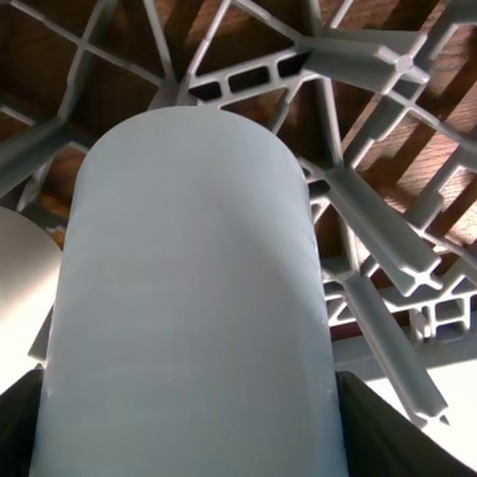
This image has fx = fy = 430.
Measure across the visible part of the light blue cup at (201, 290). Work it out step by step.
Actual size ≈ 5.6 cm
Edges: (57, 290), (322, 290)
Apparent size = 322 - 57 = 265 px
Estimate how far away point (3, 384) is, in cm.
13.4
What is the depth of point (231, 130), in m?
0.098
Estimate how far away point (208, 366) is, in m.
0.070
